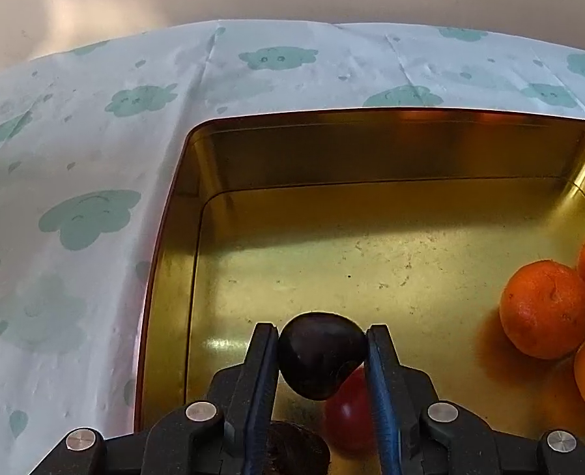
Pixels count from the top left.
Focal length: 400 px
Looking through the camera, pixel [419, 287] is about 17.7 cm away.
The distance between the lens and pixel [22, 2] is 44.8 cm.
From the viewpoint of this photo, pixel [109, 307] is 17.7 cm away.
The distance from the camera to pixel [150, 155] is 24.7 cm.
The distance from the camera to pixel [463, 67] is 31.5 cm.
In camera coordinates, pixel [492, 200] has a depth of 20.8 cm.
